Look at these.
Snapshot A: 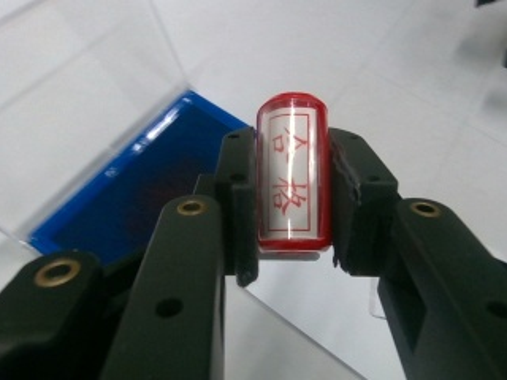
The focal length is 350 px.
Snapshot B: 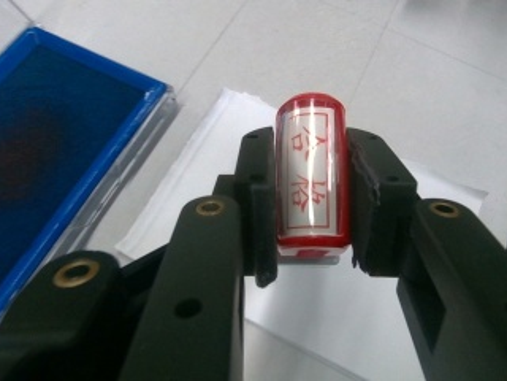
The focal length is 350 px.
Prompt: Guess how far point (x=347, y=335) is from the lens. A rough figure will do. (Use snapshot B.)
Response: 153 mm

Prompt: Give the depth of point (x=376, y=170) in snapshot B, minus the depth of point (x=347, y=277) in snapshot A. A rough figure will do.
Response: -113 mm

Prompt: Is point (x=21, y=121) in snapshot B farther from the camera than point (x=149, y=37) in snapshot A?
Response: No

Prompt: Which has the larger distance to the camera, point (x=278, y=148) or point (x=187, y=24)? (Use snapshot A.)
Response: Point (x=187, y=24)

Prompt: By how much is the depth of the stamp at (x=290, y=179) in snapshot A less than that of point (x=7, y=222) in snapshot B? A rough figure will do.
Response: 62 mm

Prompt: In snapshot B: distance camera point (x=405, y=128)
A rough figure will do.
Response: 197 mm

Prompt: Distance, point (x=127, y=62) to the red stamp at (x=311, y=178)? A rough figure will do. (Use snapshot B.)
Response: 161 mm

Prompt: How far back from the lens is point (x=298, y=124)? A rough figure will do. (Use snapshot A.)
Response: 99 mm

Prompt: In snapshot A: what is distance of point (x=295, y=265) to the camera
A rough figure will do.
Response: 198 mm

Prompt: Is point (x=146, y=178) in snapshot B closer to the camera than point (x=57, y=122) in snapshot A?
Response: Yes

